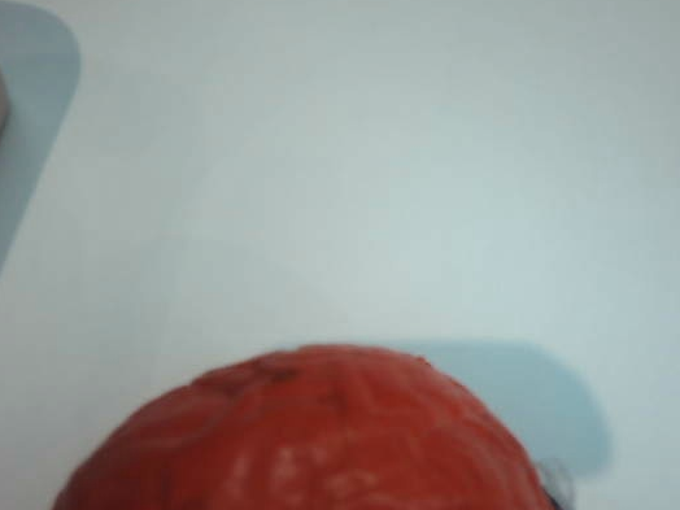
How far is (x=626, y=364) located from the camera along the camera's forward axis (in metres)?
0.13

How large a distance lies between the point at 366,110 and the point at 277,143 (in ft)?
0.09

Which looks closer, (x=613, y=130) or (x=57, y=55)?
(x=613, y=130)

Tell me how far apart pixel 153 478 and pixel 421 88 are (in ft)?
0.45

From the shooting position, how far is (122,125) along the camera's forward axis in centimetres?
18.1

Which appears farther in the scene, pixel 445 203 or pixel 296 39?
pixel 296 39

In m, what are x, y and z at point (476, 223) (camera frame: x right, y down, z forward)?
(0.035, -0.008, 0.150)

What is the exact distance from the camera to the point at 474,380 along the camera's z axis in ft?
0.43

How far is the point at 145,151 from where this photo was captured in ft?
0.58

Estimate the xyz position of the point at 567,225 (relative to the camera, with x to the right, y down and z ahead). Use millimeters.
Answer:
(58, -8, 147)

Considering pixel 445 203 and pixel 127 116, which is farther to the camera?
pixel 127 116

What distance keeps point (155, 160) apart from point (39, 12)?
8.2 cm

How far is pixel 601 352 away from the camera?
131mm

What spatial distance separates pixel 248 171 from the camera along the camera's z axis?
0.17 m

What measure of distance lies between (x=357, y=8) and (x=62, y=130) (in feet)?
0.32

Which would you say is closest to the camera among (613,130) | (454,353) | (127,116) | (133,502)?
(133,502)

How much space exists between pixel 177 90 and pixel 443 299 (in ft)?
0.34

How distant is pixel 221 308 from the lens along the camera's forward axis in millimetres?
150

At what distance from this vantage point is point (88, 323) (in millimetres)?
153

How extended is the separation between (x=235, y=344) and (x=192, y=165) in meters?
0.06

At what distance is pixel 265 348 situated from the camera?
0.14 metres

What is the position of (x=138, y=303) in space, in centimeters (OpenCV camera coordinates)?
(-5.1, 1.2, 15.4)

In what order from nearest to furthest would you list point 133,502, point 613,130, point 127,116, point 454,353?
point 133,502
point 454,353
point 613,130
point 127,116
